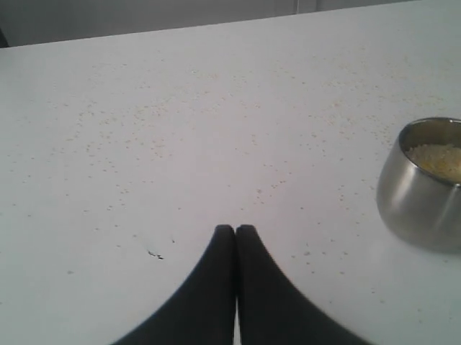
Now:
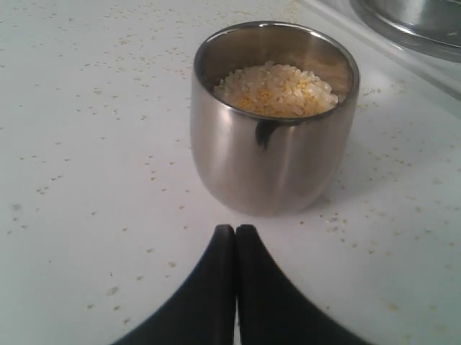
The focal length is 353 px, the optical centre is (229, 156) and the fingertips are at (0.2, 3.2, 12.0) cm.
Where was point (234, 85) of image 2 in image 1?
[420, 153]
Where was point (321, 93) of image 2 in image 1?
out of view
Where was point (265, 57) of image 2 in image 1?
[448, 140]
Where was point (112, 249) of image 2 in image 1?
[309, 231]
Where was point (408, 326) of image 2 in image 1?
out of view
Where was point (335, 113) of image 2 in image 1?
out of view
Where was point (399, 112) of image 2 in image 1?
out of view
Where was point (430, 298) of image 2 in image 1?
out of view
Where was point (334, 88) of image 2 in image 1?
out of view
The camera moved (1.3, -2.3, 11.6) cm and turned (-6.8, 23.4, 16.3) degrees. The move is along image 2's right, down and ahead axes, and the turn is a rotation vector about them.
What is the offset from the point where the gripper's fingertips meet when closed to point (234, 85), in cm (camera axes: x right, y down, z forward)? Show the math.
Same point in image 1: (420, 153)
Lens distortion: small, but the shift is too small to rely on once the turn is undone
Depth ~ 17.1 cm
Right of the camera = (x - centre x) * depth / focal length = (234 - 229) * 17.1 / 353 = 0.2 cm
Down from the camera = (y - centre y) * depth / focal length = (85 - 156) * 17.1 / 353 = -3.4 cm
From the fingertips = (right, down, depth) - fingertips = (0.2, -3.4, 17.1) - (0.2, 3.2, 12.0) = (0.0, -6.6, 5.1) cm
Is that point where the fingertips would close? no
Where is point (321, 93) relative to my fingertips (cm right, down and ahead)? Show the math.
Same point in image 1: out of view, so can't triangulate
Depth ~ 16.2 cm
Right of the camera = (x - centre x) * depth / focal length = (321 - 229) * 16.2 / 353 = 4.2 cm
Down from the camera = (y - centre y) * depth / focal length = (93 - 156) * 16.2 / 353 = -2.9 cm
From the fingertips = (right, down, depth) - fingertips = (4.2, -2.9, 16.2) - (0.2, 3.2, 12.0) = (4.0, -6.1, 4.2) cm
Is that point where the fingertips would close? no
